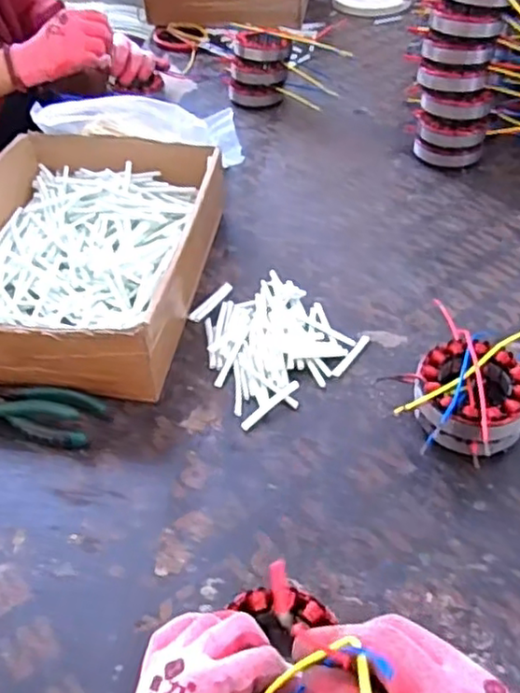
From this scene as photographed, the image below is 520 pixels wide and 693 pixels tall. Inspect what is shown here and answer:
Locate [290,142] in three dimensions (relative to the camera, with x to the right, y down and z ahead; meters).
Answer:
(0.044, -0.289, 0.897)

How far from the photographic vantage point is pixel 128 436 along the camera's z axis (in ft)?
1.80

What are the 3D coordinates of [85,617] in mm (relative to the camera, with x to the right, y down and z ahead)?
(-118, 183, 448)

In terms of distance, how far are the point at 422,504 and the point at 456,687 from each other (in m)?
0.23

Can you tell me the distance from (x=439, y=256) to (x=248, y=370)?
0.28m

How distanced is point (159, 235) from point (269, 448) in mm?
289

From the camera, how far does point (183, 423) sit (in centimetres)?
55.7

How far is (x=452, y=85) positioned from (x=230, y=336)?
1.392ft

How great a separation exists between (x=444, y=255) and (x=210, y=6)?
0.74m

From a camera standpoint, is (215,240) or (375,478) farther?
(215,240)

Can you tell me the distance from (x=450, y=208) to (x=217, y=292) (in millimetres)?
319

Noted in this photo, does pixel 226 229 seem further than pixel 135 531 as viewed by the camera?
Yes

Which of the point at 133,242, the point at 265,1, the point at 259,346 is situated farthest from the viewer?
the point at 265,1

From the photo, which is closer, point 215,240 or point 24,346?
point 24,346

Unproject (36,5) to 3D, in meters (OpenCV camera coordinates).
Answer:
(-0.382, -0.584, 1.075)

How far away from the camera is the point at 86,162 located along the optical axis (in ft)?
2.50

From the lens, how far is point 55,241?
68.9cm

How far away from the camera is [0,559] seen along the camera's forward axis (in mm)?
481

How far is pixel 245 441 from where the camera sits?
21.28 inches

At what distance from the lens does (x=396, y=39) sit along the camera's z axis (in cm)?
111.0

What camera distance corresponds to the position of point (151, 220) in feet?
2.31

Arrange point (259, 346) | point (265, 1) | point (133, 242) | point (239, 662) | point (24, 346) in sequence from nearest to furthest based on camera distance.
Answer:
point (239, 662), point (24, 346), point (259, 346), point (133, 242), point (265, 1)

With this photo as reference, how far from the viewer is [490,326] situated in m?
0.63
